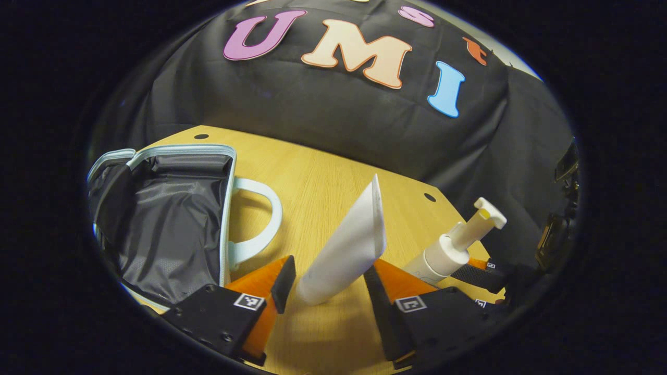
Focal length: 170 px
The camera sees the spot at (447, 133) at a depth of 501 millimeters.
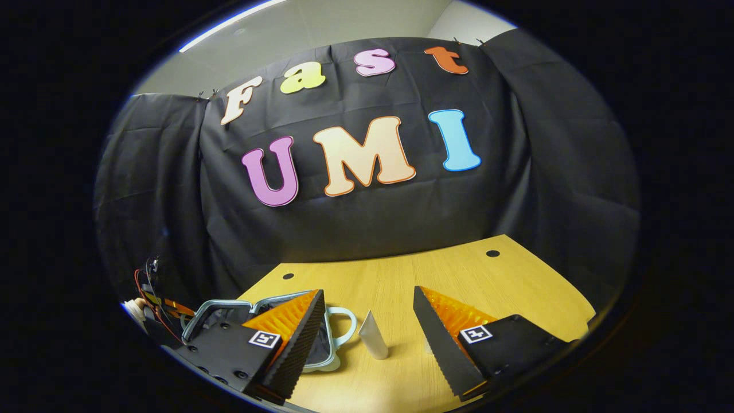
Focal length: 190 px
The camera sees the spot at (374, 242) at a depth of 775 millimeters.
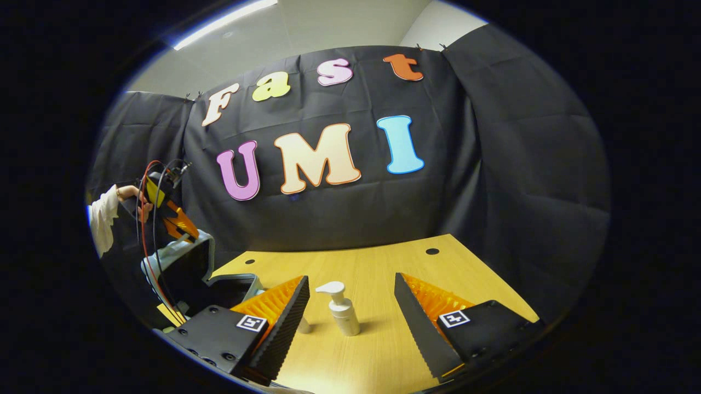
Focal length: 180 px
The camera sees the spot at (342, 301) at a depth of 269 millimeters.
